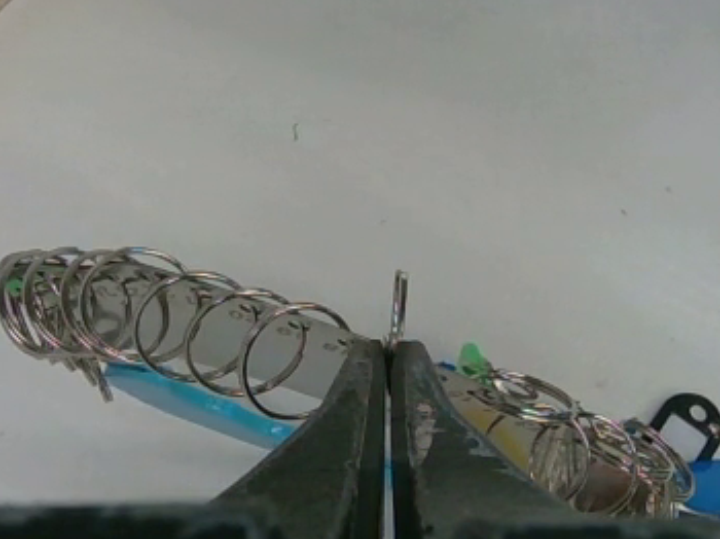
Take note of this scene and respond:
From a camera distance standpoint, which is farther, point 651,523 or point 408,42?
point 408,42

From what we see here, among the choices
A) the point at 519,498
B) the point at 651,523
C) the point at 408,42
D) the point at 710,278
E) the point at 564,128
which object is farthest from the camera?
the point at 408,42

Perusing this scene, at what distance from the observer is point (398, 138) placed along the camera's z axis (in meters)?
0.33

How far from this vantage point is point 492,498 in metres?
0.08

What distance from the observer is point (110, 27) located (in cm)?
37.2

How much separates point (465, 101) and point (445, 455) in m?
0.26

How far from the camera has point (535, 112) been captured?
0.33 m

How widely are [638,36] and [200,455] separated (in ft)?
0.81

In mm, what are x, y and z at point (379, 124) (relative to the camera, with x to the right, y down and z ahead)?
(8, -60, 332)

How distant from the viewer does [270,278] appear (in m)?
0.30

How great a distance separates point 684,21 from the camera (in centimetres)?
33.9

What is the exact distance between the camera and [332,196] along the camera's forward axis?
31.9cm

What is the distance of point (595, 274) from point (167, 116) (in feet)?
0.62

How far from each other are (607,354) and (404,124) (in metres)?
0.12

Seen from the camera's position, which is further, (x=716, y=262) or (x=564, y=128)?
(x=564, y=128)

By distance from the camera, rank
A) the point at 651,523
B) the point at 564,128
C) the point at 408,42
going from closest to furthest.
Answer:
the point at 651,523
the point at 564,128
the point at 408,42

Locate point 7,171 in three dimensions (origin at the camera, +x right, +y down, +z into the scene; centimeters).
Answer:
(-14.7, -4.1, 34.1)

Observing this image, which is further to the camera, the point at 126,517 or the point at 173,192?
the point at 173,192

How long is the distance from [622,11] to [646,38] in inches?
0.71

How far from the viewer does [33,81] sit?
0.36 m

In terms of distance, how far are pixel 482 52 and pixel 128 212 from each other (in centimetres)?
16.2

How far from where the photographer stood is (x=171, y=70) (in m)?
0.36

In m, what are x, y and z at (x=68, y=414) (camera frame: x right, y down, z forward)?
(-0.103, 0.051, 0.290)
